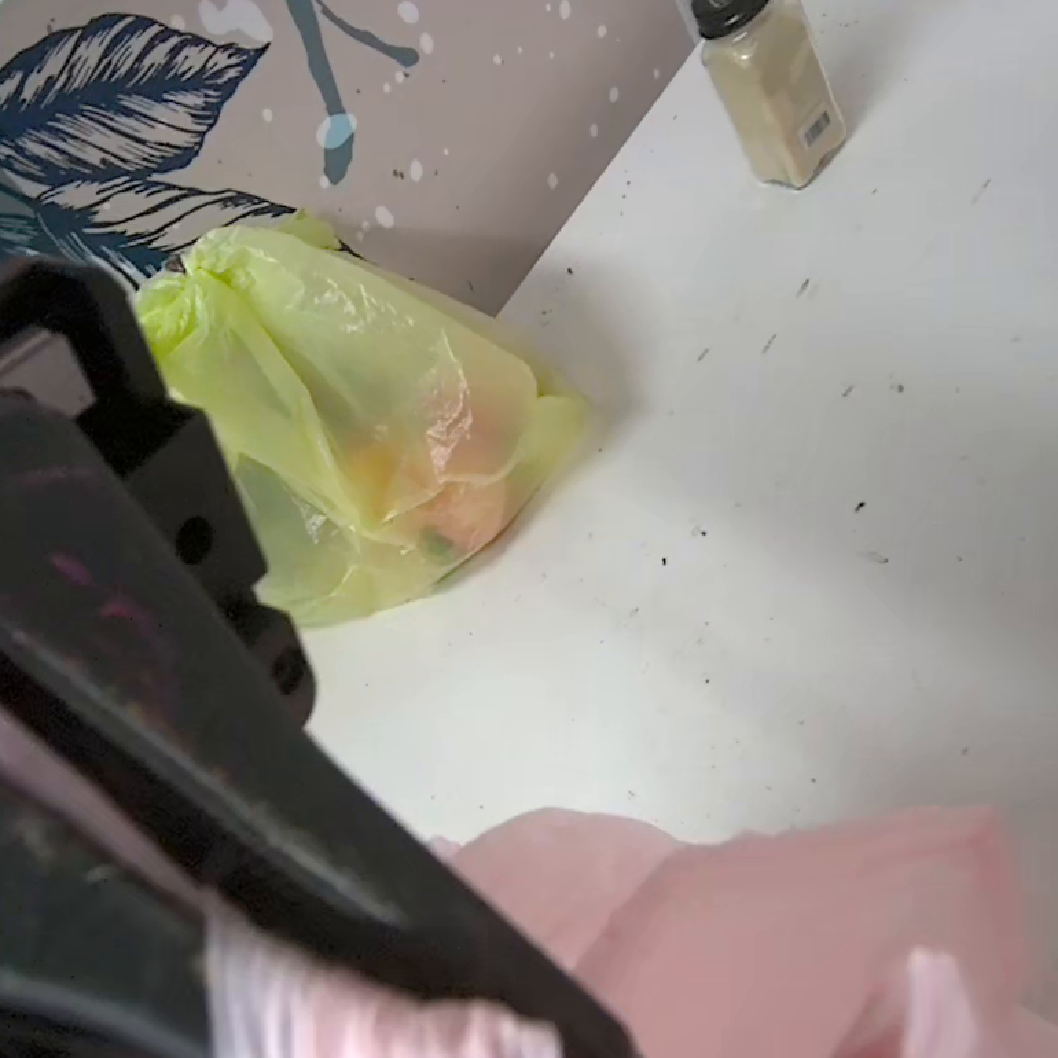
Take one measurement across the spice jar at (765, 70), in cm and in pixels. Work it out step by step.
Physical size ≈ 5.2 cm
Edges: (717, 91), (814, 50)
Size in the image = √((814 − 717)² + (91 − 50)²) = 105 px
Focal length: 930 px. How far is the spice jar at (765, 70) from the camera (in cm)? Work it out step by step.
Distance = focal length × physical size ÷ size in the image = 930 × 5.2 ÷ 105 = 46.1 cm
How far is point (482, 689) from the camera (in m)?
0.493
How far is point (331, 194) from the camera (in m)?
0.636
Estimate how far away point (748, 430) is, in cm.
46.8
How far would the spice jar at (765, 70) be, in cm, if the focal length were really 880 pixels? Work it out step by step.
Distance = focal length × physical size ÷ size in the image = 880 × 5.2 ÷ 105 = 43.6 cm
